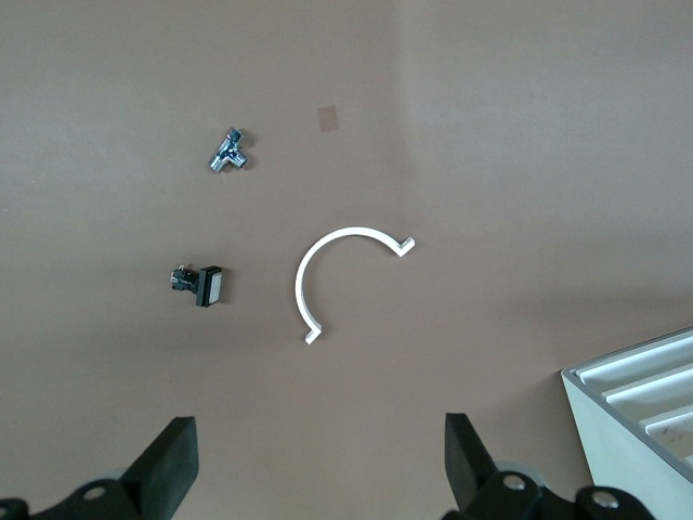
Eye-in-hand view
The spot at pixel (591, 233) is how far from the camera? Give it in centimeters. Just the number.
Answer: 56.6
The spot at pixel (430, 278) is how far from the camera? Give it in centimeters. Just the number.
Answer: 57.5
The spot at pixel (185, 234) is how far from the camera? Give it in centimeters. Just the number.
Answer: 55.9
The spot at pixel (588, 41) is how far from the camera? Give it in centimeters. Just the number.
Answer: 52.1
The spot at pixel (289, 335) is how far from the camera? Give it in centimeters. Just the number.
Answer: 58.7
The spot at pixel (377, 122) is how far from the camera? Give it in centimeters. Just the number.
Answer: 53.6
